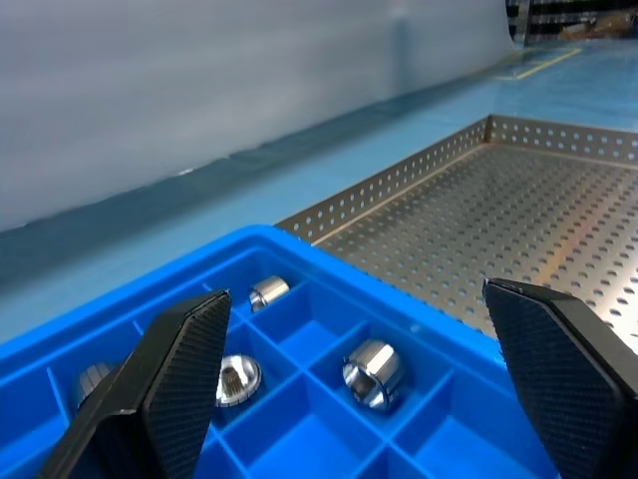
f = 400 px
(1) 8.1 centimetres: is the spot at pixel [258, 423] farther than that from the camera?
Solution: Yep.
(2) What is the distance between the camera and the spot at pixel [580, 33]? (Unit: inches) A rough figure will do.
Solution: It's about 48 inches away.
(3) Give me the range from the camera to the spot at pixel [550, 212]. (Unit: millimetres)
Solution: The depth is 374 millimetres.
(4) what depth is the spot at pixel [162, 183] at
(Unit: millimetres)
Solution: That's 560 millimetres.
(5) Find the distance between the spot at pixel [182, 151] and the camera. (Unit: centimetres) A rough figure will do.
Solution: It's roughly 59 centimetres from the lens.
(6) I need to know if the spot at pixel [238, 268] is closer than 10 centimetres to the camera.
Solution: Nope.
